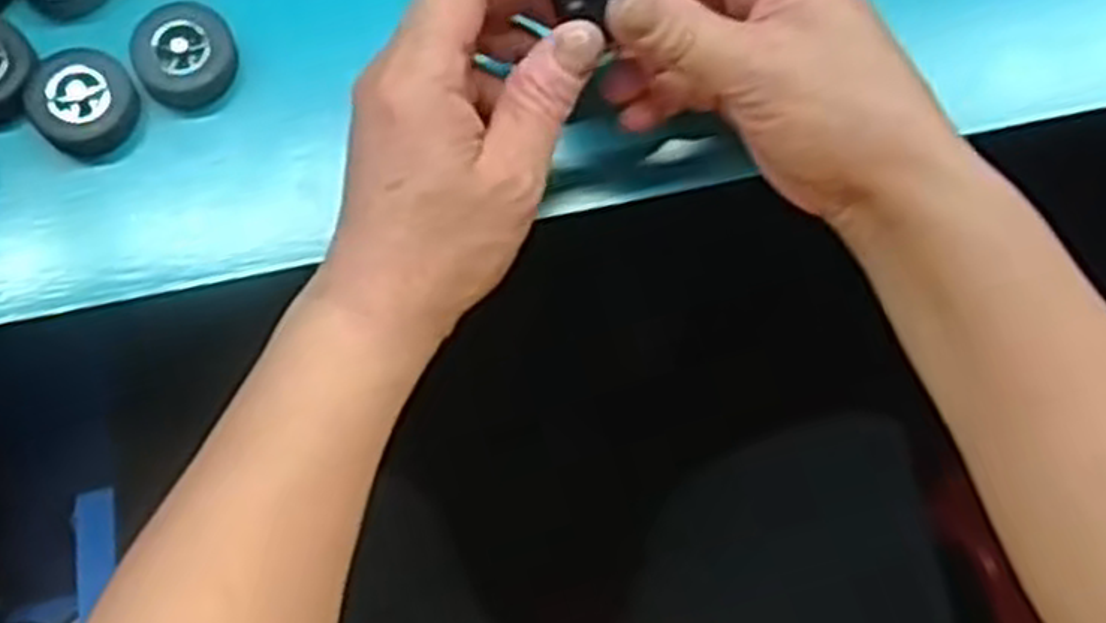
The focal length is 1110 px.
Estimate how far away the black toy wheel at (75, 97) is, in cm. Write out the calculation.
Opposite edges: (23, 104), (140, 104)
Physical size ≈ 4.2 cm
Size in the image = 140 - 23 = 117 px
Distance = focal length · physical size / size in the image = 1110 · 4.2 / 117 = 39.8 cm
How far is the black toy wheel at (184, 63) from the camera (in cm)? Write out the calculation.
Opposite edges: (185, 2), (185, 112)
Physical size ≈ 4.1 cm
Size in the image = 112 - 2 = 110 px
Distance = focal length · physical size / size in the image = 1110 · 4.1 / 110 = 41.4 cm
